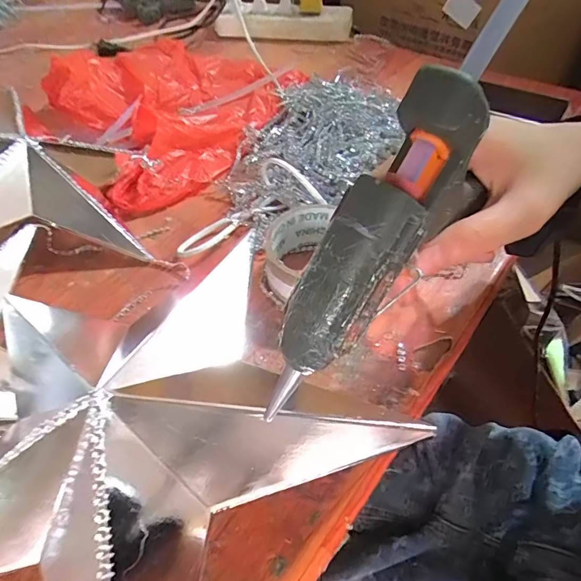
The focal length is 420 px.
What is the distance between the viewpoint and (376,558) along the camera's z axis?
37.2 cm

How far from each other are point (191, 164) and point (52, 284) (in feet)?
0.619

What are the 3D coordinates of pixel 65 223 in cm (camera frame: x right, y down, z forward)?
(-19.2, -5.7, 36.1)

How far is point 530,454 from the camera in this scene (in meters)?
0.395

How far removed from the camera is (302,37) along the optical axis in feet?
2.484

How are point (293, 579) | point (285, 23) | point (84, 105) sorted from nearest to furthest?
point (293, 579), point (84, 105), point (285, 23)

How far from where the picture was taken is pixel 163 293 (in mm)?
349

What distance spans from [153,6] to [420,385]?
88.8 centimetres

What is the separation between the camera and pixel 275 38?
0.770m

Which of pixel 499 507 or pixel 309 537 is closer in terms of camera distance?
pixel 309 537

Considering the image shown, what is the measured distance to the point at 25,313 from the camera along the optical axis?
26.0 centimetres

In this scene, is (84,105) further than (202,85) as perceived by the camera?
No

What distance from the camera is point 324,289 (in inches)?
5.56

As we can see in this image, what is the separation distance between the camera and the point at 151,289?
35.3cm

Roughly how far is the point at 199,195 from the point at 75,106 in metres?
0.199

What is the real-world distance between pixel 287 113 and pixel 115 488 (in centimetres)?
47.0

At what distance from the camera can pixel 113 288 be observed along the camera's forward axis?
1.171 feet

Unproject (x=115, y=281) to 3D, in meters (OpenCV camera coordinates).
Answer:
(-0.149, -0.007, 0.361)

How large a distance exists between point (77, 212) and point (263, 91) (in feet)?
1.080

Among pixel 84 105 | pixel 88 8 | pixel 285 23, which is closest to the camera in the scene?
pixel 84 105

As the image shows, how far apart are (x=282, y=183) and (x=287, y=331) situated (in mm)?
282

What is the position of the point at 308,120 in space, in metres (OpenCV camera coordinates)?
(0.021, -0.202, 0.502)

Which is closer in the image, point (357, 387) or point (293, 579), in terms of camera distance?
point (293, 579)
